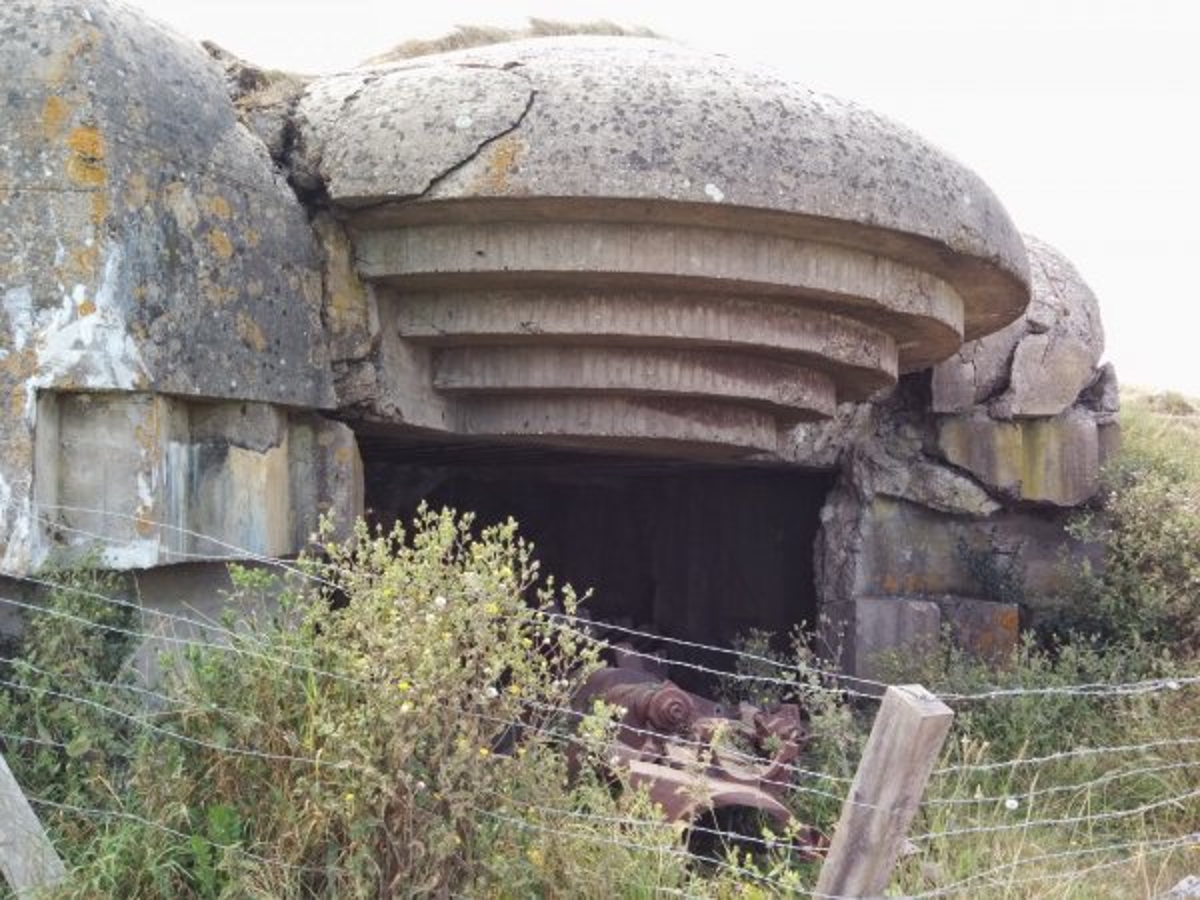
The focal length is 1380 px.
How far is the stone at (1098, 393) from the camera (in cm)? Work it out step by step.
Opposite edges: (1103, 362), (1109, 423)
Physical size ≈ 27.0 cm
Size in the image = sqrt((1109 - 1103)^2 + (423 - 362)^2) = 61 px
Distance = focal length * physical size / size in the image = 1380 * 27.0 / 61 = 610.8 cm
